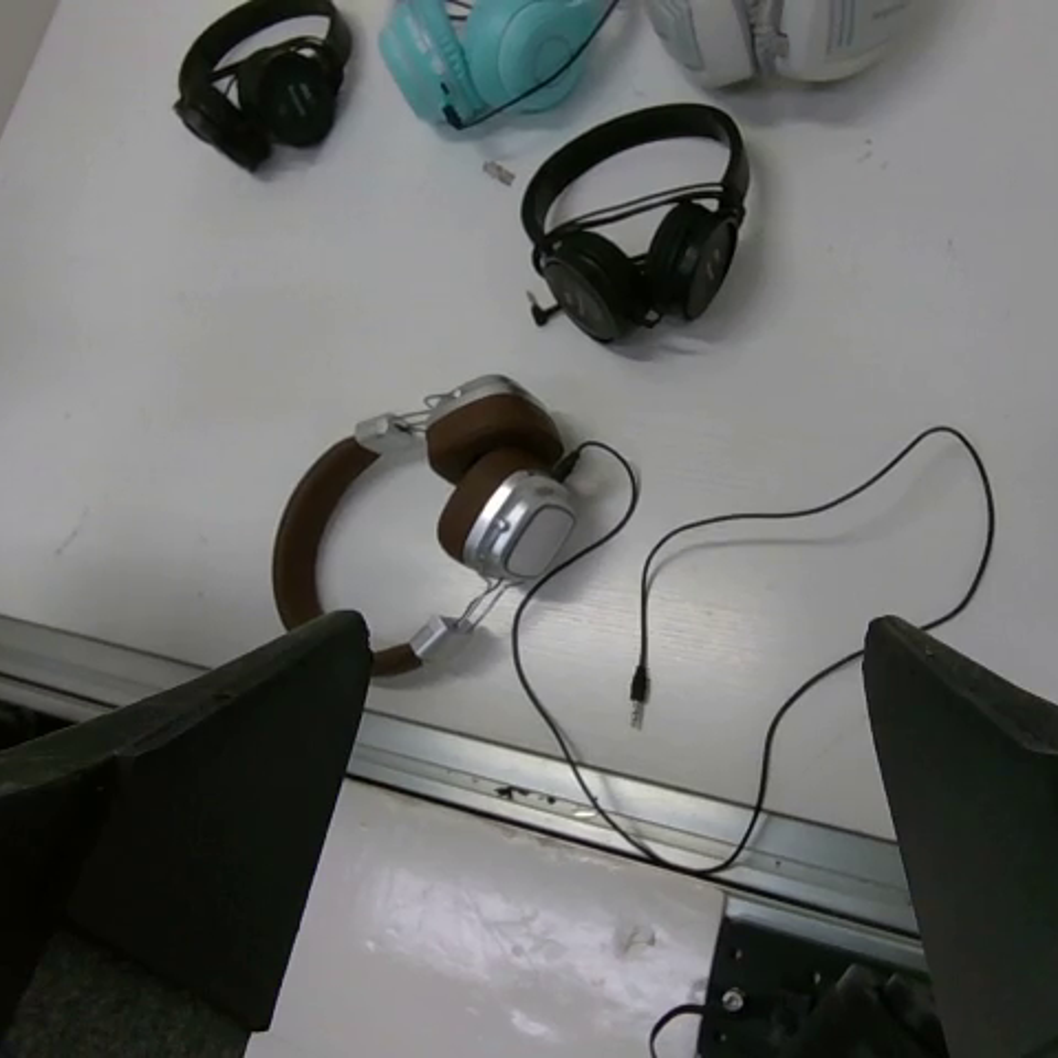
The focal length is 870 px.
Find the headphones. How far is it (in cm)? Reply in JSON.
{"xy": [609, 292], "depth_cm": 50.5}
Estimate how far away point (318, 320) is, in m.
0.633
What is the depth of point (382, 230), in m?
0.639
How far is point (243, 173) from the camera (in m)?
0.696
